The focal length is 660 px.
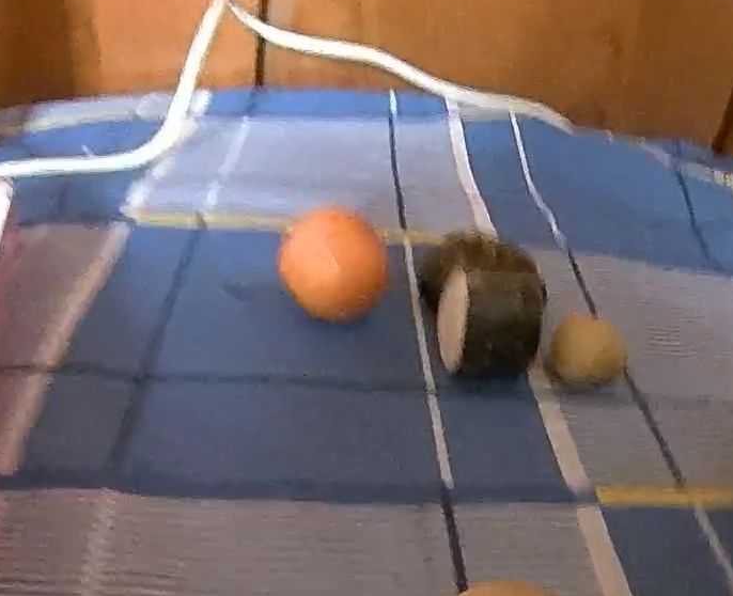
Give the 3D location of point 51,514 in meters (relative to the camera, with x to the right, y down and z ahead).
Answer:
(-0.089, 0.052, 0.159)

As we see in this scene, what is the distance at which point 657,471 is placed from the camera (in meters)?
0.19

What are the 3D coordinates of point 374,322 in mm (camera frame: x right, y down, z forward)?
(3, 9, 247)

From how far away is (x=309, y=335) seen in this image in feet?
0.78

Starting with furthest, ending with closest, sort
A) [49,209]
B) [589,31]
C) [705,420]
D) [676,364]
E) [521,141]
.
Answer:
[589,31]
[521,141]
[49,209]
[676,364]
[705,420]

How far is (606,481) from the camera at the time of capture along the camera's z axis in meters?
0.19

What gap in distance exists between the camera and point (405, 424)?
201 millimetres

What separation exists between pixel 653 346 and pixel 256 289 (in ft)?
0.53

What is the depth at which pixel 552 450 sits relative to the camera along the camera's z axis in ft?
0.65

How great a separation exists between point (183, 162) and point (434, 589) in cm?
28.7

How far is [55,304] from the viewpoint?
0.24 metres

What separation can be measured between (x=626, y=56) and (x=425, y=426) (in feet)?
1.37

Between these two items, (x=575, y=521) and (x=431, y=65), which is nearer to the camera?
(x=575, y=521)

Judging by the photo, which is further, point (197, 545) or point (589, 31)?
point (589, 31)

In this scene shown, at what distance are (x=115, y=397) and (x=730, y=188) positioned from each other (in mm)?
358

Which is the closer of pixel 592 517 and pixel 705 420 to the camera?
pixel 592 517

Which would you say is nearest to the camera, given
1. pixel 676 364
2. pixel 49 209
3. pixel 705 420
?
pixel 705 420

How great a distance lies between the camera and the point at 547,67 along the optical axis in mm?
493

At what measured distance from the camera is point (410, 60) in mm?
492

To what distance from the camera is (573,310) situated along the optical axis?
270mm

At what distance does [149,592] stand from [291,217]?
201 millimetres

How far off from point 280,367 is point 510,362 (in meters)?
0.08

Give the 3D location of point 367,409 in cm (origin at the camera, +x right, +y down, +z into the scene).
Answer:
(0.0, 3.5, 20.6)
